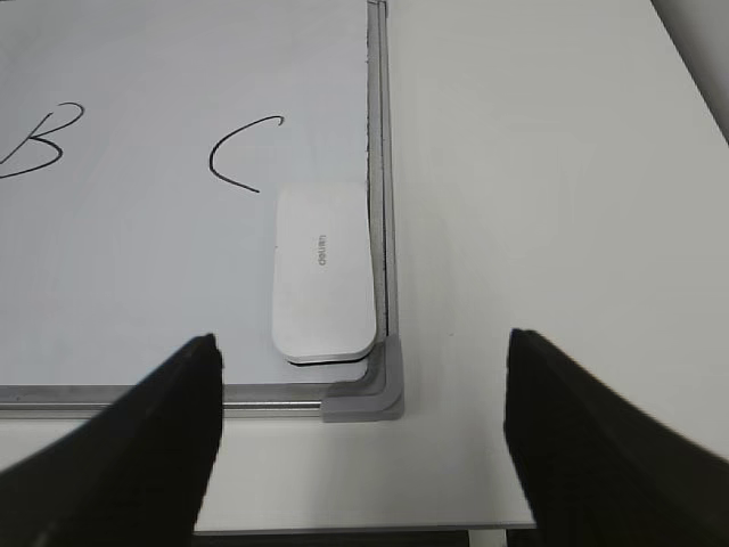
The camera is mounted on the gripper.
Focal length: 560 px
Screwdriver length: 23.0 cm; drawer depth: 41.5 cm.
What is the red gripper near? The gripper's fingers are black, not red, and they are near the lower corner of a framed board.
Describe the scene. A whiteboard with a grey frame lies on a pale table, with black handwritten marks on it. A white rounded block with small lettering sits near the board's corner. Two dark, blurry gripper fingers reach in from the bottom of the view.
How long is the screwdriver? 23.0 cm
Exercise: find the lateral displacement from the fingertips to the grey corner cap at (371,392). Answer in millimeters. Right by 8 mm.
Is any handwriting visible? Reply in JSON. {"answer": "yes"}
